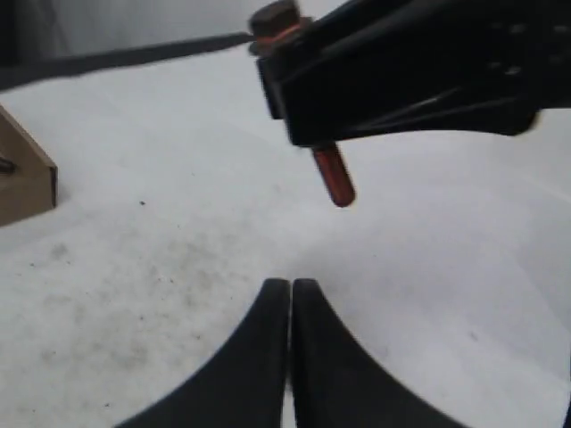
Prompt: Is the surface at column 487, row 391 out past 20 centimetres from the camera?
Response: yes

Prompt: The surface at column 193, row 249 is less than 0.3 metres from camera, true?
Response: no

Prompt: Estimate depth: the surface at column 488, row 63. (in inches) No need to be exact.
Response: 5 inches

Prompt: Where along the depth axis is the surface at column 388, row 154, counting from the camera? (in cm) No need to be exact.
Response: 59 centimetres

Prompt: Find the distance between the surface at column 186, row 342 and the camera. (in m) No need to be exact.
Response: 0.30 metres

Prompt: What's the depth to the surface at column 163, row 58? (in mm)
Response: 649 millimetres

